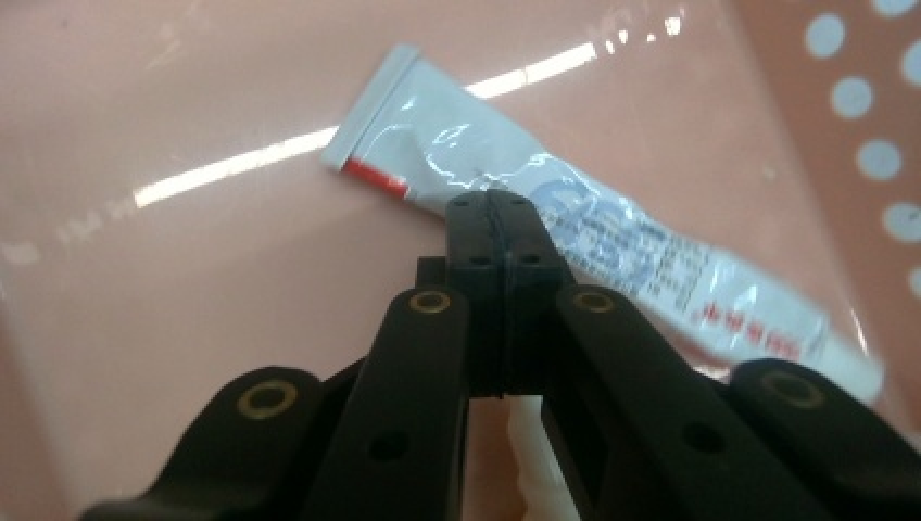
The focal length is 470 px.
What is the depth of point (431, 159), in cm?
10.5
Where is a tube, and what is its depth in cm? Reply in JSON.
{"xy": [609, 255], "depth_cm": 9.8}
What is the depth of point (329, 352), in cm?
11.4
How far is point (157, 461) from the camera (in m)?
0.109
